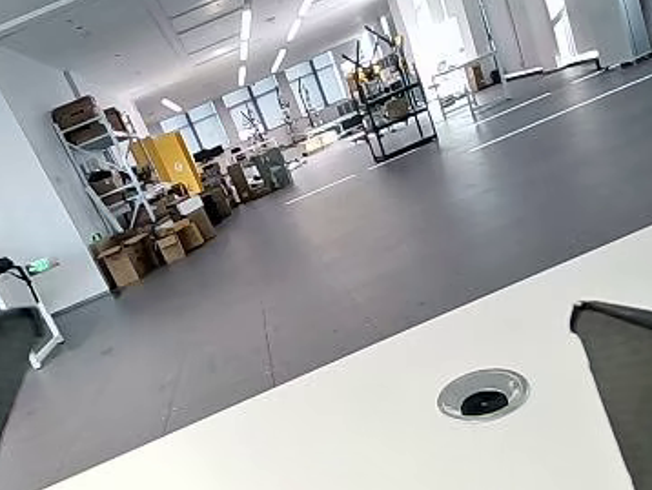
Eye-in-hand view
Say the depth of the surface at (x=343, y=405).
0.468m

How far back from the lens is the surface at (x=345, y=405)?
0.466m

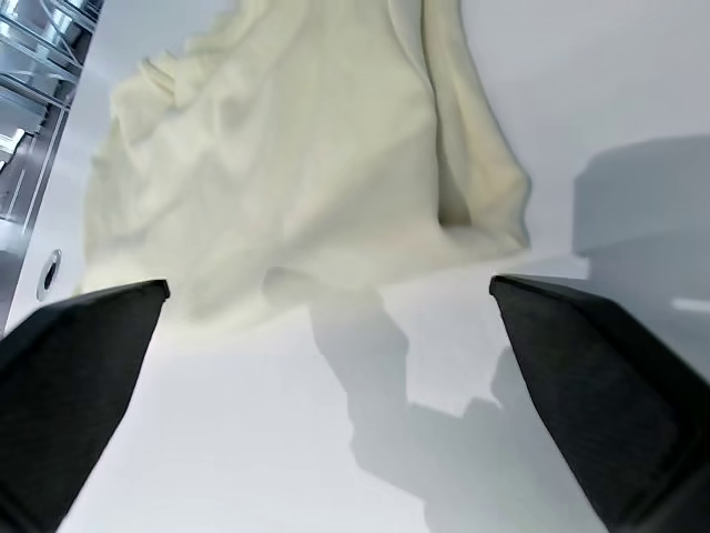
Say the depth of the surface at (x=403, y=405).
0.119m

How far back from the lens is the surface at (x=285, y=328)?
0.158m

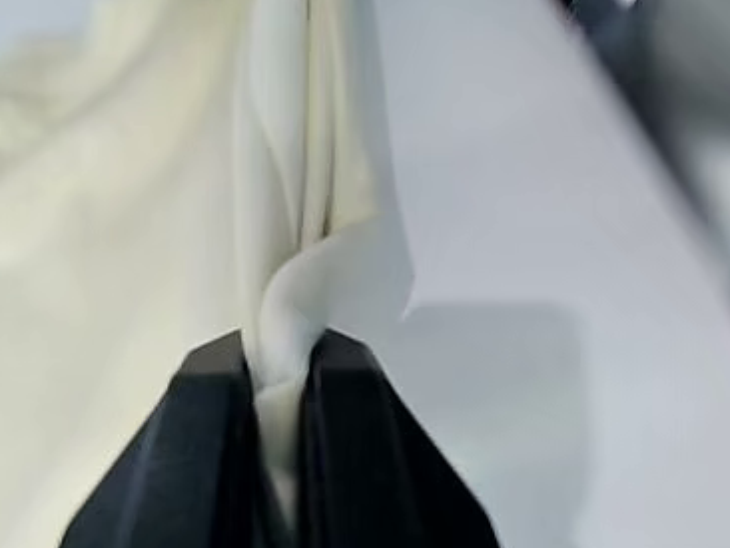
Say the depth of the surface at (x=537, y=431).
0.137m

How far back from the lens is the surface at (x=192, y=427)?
0.065m

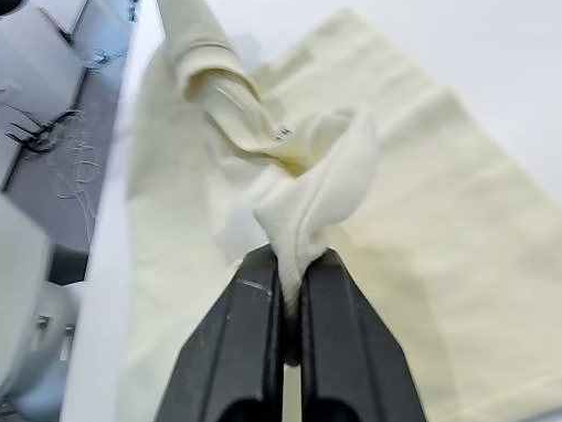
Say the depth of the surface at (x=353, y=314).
0.064m

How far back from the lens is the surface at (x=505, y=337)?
0.122m

